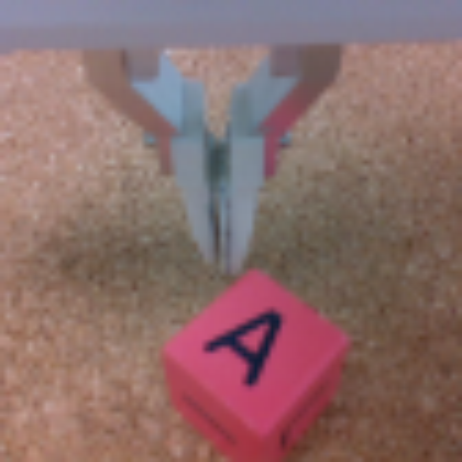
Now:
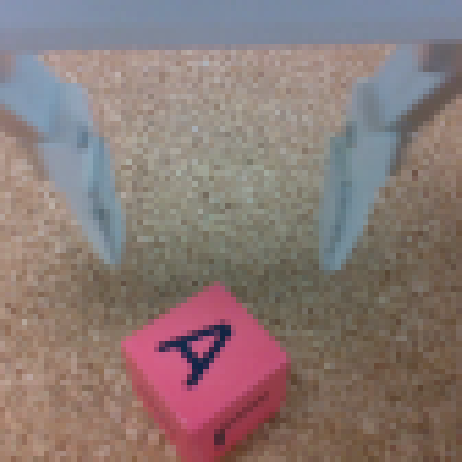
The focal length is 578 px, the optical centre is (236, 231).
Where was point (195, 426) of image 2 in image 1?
[266, 429]
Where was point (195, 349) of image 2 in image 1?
[247, 344]
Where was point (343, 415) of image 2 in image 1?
[399, 394]
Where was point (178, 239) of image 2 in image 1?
[182, 233]
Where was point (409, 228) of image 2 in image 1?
[419, 194]
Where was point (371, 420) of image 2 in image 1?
[429, 396]
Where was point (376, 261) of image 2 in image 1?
[394, 231]
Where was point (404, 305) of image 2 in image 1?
[433, 272]
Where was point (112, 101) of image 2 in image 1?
[80, 99]
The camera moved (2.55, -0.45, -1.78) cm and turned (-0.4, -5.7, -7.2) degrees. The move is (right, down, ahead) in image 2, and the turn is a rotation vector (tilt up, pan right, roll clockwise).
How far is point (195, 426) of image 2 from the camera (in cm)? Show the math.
Same point in image 1: (266, 429)
Lens distortion: small
With the camera's turn undone = (266, 429) rotated by (0.4, 5.7, 7.2) degrees = (299, 432)
Parallax in x = 299 − 195 = 104 px
Pixels from centre = 299 − 236 = 63 px
Depth = (focal length × move right − pixels from centre × move ahead) / parallax = (578 × 2.55 − 63 × (-1.78)) / 104 = (1473.9 − (-112.14)) / 104 = 1586.04 / 104 = 15.3 cm
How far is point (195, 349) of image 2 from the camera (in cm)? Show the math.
Same point in image 1: (247, 344)
Lens distortion: small
With the camera's turn undone = (247, 344) rotated by (0.4, 5.7, 7.2) degrees = (290, 345)
Parallax in x = 290 − 195 = 95 px
Pixels from centre = 290 − 236 = 54 px
Depth = (focal length × move right − pixels from centre × move ahead) / parallax = (578 × 2.55 − 54 × (-1.78)) / 95 = (1473.9 − (-96.12)) / 95 = 1570.02 / 95 = 16.5 cm
